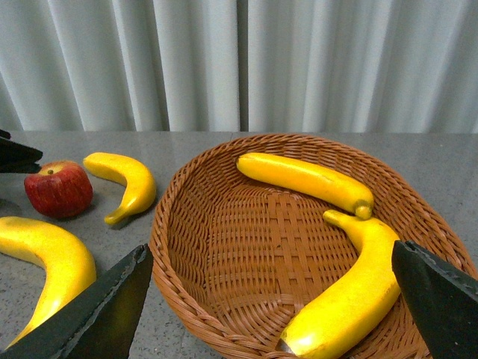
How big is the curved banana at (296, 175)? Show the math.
Real span ~ 17.5 cm
Edge pixels: (241, 155), (373, 203)
Span in the image = sqrt((373 - 241)**2 + (203 - 155)**2) = 140 px
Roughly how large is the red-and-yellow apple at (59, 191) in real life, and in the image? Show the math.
Real span ~ 6.9 cm
Edge pixels: (50, 163), (67, 216)
Span in the image = sqrt((67 - 50)**2 + (216 - 163)**2) = 56 px
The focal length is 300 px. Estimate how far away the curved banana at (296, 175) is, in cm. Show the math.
Distance from the camera = focal length * real span / span in the image = 300 * 17.5 / 140 = 37.5 cm
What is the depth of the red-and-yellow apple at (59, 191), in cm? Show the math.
Distance from the camera = focal length * real span / span in the image = 300 * 6.9 / 56 = 37.0 cm
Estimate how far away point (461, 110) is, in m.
0.618
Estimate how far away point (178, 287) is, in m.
0.196
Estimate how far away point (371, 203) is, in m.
0.307
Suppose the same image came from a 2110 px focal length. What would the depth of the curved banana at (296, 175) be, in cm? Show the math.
Distance from the camera = focal length * real span / span in the image = 2110 * 17.5 / 140 = 263.8 cm
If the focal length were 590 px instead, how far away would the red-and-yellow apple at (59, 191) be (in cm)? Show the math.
Distance from the camera = focal length * real span / span in the image = 590 * 6.9 / 56 = 72.7 cm
